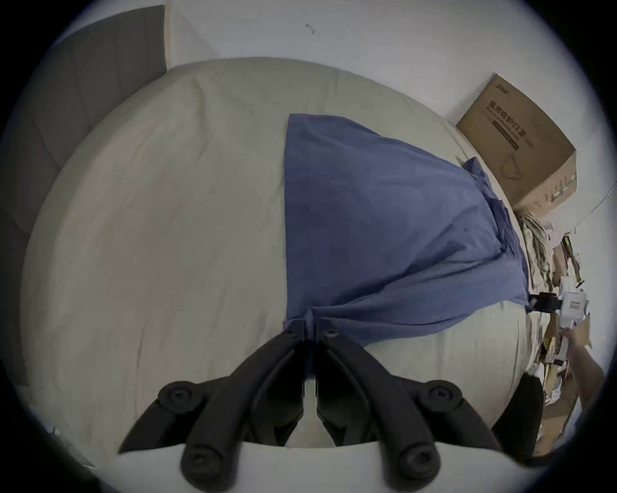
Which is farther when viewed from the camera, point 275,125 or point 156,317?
point 275,125

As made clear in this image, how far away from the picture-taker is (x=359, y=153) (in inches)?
8.82

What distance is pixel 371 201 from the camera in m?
0.191

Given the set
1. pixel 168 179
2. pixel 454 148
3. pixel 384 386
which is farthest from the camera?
pixel 454 148

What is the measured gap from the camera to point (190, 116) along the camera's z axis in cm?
18.9

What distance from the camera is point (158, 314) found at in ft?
0.316

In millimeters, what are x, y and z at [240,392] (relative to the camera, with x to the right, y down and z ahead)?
(-24, 50, 47)

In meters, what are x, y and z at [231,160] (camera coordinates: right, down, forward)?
(-0.080, -0.091, 0.166)

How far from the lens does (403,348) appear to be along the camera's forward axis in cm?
13.6

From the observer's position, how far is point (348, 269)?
152 mm

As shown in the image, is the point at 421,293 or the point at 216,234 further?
the point at 421,293

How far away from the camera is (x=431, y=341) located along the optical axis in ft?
0.467

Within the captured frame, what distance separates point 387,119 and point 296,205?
342 millimetres

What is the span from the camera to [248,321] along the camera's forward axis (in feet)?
0.368

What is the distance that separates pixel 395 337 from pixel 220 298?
0.486 feet

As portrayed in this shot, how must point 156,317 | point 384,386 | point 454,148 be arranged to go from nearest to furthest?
point 384,386, point 156,317, point 454,148

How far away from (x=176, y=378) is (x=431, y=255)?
10.59 inches

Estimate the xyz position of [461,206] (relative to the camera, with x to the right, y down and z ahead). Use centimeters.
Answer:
(26.6, -7.1, 24.0)

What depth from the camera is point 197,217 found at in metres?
0.133

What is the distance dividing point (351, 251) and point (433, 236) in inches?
5.03

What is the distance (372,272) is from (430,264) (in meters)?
0.087

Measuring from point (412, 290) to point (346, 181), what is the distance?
13.6 cm

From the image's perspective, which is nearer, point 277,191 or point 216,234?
point 216,234
